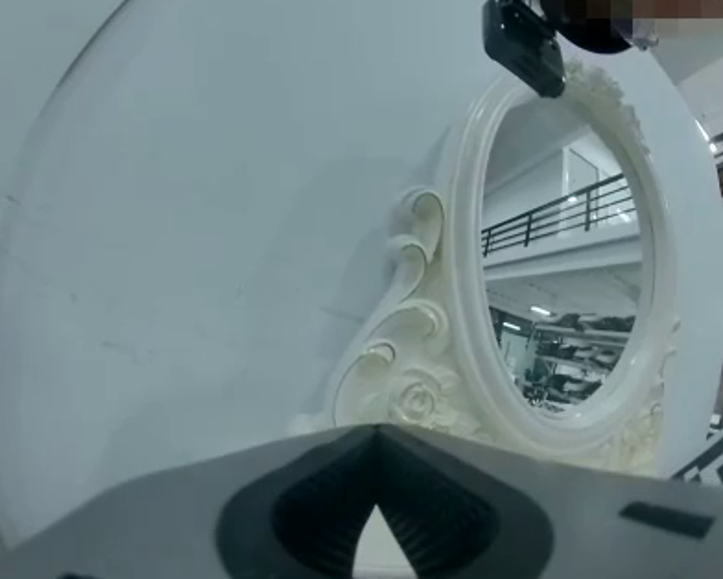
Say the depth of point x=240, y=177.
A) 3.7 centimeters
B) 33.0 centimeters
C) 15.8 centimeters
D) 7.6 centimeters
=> B
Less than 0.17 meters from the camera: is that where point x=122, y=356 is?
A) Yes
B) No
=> B
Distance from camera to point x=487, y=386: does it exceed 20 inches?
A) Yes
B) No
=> B
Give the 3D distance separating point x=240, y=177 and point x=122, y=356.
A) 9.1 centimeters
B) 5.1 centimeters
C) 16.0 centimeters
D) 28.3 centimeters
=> D
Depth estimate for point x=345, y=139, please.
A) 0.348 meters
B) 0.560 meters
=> A
